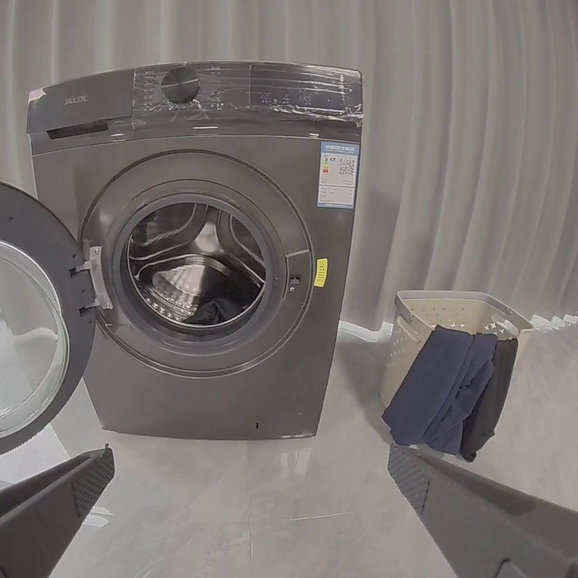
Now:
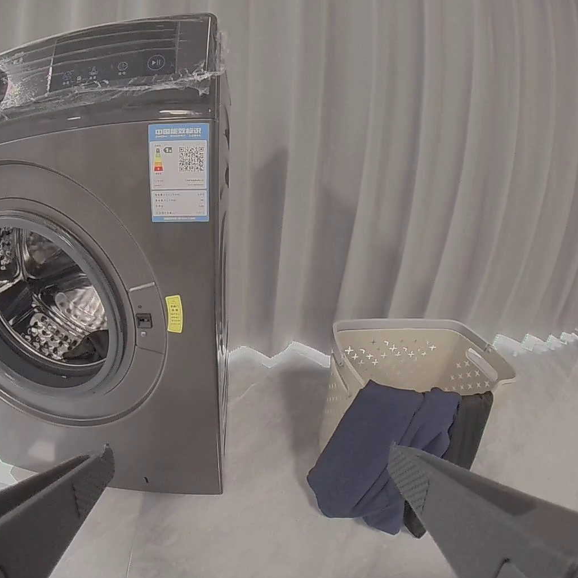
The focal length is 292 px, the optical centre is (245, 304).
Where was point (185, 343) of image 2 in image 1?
[324, 295]
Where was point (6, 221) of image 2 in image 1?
[190, 197]
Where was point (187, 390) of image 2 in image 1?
[316, 334]
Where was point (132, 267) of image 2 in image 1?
[292, 238]
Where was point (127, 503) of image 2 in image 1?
[235, 451]
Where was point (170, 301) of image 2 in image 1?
[319, 262]
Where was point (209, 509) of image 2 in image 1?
[306, 449]
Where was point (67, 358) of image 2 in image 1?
[190, 323]
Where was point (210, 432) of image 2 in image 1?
[324, 371]
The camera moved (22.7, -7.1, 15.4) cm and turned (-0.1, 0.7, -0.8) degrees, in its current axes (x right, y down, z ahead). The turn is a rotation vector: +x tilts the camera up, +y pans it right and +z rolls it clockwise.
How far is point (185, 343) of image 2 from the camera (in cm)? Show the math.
Same point in image 1: (324, 295)
Lens distortion: small
With the camera's turn undone = (324, 295) rotated by (0.1, -0.7, 0.8) degrees = (320, 296)
Parallax in x = 320 - 185 = 135 px
Pixels from centre = 320 - 245 = 75 px
Depth = (focal length * move right - pixels from centre * move ahead) / parallax = (292 * 22.7 - 75 * 15.4) / 135 = (6628.4 - 1155) / 135 = 5473.4 / 135 = 40.5 cm
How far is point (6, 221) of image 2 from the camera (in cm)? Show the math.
Same point in image 1: (190, 197)
Lens distortion: too large to triangulate
Depth by eye: about 31.9 cm
